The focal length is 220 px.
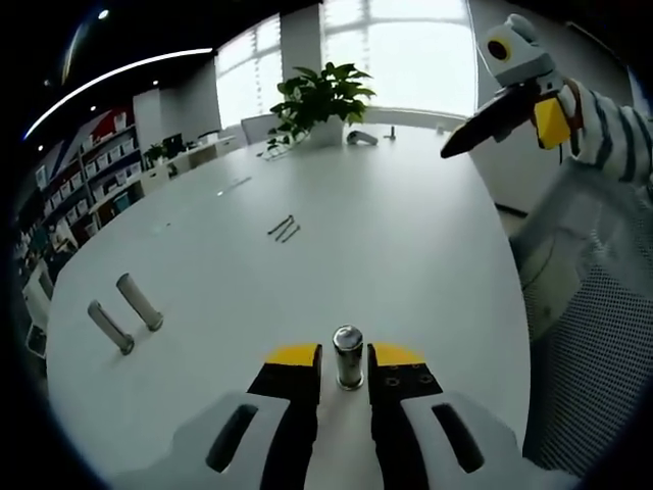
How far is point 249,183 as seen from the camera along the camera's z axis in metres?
0.481

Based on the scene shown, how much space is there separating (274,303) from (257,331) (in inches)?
1.26

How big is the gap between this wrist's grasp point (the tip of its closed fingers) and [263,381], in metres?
0.055

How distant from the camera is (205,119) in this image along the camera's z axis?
3290 millimetres

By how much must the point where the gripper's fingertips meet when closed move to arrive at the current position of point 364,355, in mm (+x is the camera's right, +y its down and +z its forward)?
(14, 19, 30)

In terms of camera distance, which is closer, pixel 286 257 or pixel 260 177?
pixel 286 257

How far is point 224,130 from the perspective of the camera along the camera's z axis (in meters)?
3.215

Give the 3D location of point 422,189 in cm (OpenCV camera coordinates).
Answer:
(15.7, -11.7, 38.6)

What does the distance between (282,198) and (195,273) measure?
21.0 centimetres

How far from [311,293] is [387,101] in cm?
252.7

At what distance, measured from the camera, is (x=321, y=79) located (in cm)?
65.4

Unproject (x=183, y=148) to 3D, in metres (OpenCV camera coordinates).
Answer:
(-2.533, -1.627, 2.494)

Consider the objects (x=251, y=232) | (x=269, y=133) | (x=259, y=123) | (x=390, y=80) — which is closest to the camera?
(x=251, y=232)

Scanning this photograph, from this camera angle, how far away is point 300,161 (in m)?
0.598

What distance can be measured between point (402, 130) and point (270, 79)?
8.253 feet

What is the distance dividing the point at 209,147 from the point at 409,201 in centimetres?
331.0

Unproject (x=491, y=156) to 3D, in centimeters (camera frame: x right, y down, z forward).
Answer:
(157.4, -98.1, 171.8)

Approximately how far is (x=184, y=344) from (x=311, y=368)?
0.482ft

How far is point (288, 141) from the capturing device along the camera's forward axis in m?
0.633

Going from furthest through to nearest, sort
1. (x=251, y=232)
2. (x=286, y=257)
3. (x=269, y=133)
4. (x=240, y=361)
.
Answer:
(x=269, y=133), (x=251, y=232), (x=286, y=257), (x=240, y=361)

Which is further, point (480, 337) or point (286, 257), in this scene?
point (286, 257)

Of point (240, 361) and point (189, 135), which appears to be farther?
point (189, 135)

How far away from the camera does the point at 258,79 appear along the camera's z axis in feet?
7.881

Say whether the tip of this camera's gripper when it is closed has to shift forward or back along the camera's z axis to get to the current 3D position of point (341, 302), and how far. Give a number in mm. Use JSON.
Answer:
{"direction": "forward", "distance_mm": 71}

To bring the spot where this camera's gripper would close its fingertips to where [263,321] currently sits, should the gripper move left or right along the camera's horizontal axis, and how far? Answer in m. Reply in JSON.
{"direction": "left", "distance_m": 0.071}

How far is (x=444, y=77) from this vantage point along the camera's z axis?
1531 mm

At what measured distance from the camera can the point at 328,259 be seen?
0.234m
